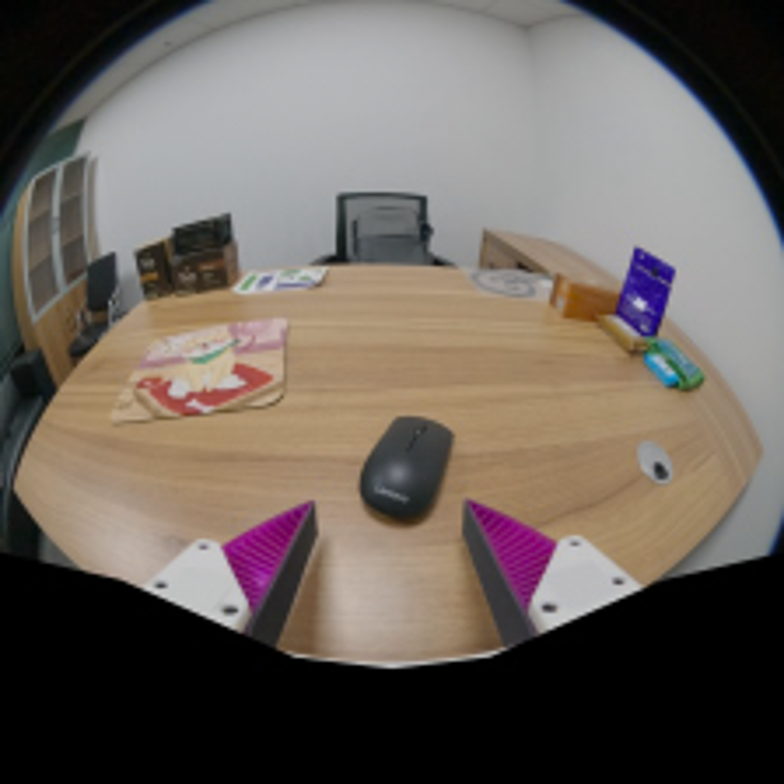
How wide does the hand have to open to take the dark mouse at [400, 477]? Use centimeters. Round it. 5 cm
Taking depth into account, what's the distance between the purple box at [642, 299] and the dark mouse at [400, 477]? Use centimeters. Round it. 66 cm
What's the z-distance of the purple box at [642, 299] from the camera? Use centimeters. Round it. 48 cm
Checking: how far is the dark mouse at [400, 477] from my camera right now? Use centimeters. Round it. 22 cm
